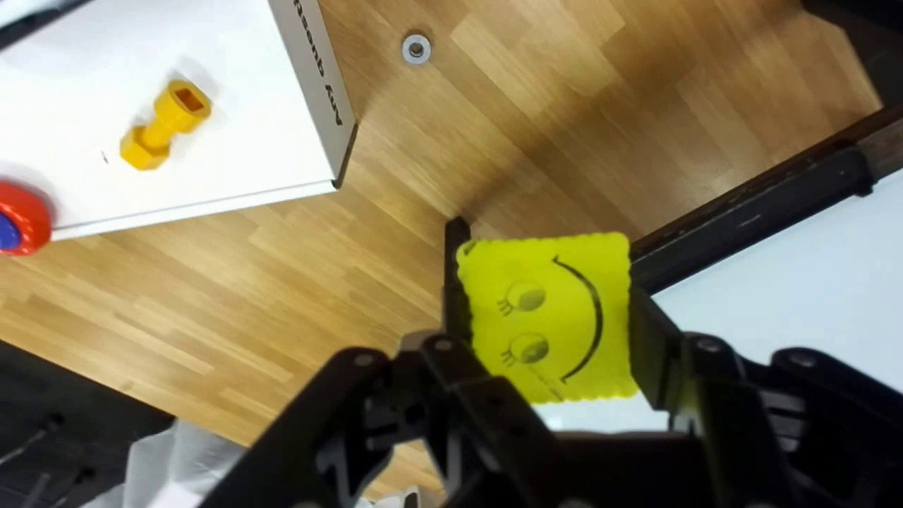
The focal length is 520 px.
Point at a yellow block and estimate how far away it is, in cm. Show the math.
Location: (547, 284)
Opposite edges: (542, 239), (551, 401)
Span in pixels = √((551 − 542)² + (401 − 239)²) = 162 px
Physical span ≈ 4.8 cm
Distance = focal length × physical span ÷ span in pixels = 520 × 4.8 ÷ 162 = 15.4 cm
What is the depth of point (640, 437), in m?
0.097
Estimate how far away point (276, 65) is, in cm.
34.0
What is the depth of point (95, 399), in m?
1.763
